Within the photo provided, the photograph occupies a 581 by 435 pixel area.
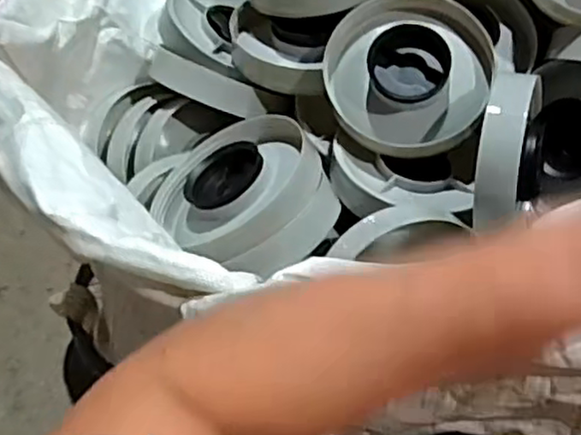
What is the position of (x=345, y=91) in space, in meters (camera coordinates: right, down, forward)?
(0.053, -0.119, 0.627)

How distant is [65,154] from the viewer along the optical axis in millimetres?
539

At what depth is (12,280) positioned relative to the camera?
120.6 centimetres

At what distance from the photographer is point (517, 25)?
0.668 meters

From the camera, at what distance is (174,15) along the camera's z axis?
721 millimetres

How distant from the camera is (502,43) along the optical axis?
26.47 inches

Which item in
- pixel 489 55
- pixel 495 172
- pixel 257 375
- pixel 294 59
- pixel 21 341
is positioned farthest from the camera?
pixel 21 341

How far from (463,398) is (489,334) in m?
0.226

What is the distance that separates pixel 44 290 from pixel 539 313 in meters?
1.064

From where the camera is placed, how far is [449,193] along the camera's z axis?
22.90 inches

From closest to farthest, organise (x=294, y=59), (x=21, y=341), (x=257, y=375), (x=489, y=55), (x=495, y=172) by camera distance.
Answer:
(x=257, y=375) → (x=495, y=172) → (x=489, y=55) → (x=294, y=59) → (x=21, y=341)

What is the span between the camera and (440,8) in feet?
2.004

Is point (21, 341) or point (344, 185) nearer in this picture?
point (344, 185)

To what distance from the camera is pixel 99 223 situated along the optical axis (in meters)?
0.492

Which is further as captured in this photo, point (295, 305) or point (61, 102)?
point (61, 102)

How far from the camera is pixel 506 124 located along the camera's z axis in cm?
51.3

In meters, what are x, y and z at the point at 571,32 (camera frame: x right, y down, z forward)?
(0.274, -0.181, 0.616)

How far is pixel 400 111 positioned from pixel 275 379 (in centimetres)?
38.9

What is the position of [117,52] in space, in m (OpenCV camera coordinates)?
(-0.186, -0.183, 0.770)

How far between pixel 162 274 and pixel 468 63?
0.338 m

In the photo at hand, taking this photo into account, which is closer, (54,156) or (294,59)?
(54,156)

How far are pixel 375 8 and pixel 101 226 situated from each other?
1.046 ft

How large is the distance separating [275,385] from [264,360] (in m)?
0.011
